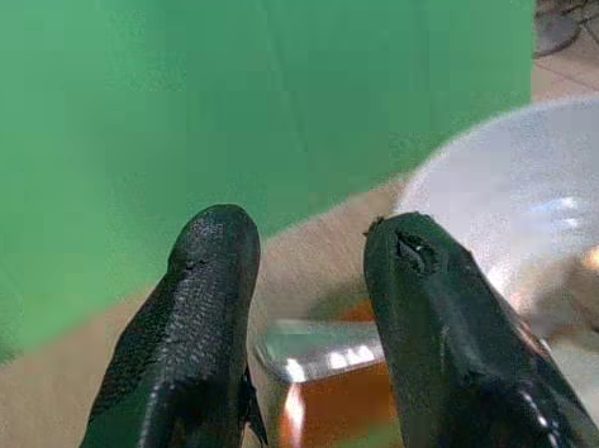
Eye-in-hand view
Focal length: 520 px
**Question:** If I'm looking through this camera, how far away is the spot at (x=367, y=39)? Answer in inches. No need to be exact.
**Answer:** The spot at (x=367, y=39) sits about 11 inches away.

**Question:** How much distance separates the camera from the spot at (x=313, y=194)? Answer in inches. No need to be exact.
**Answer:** Depth: 13 inches.

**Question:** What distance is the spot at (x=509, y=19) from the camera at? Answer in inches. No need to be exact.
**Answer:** Around 12 inches.

